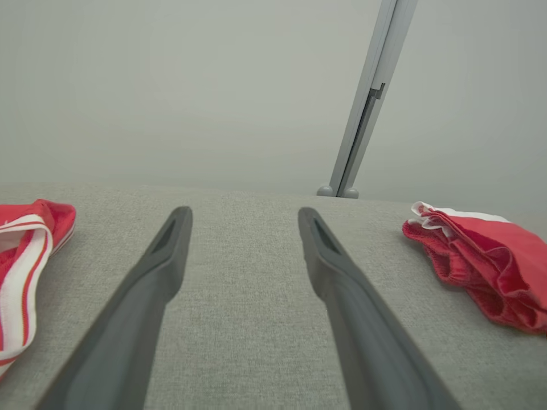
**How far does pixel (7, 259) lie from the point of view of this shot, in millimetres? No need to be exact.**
approx. 192 mm

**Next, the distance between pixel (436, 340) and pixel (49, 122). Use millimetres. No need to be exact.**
approx. 784 mm

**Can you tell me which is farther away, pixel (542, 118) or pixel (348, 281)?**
pixel (542, 118)

